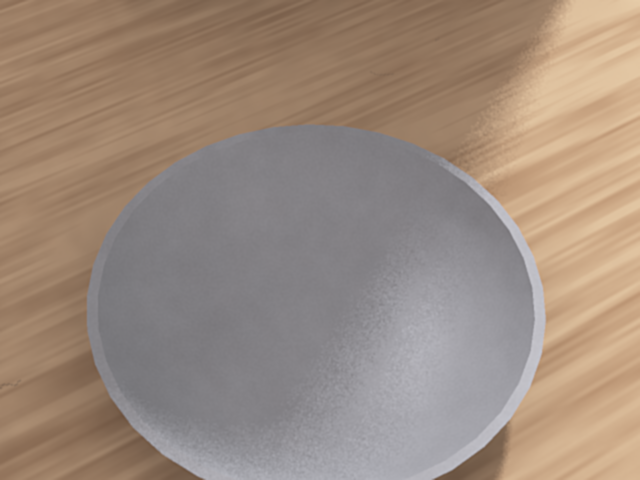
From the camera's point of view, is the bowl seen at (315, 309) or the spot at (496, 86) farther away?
the spot at (496, 86)
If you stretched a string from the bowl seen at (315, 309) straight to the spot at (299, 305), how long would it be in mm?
5 mm
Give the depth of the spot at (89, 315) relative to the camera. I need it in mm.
321 mm
